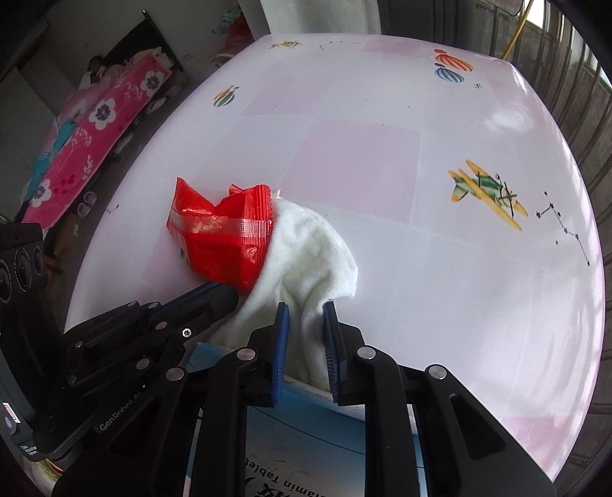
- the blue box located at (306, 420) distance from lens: 0.10 m
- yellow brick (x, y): not in frame
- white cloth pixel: (306, 252)
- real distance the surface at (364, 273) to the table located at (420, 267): 0.03 m
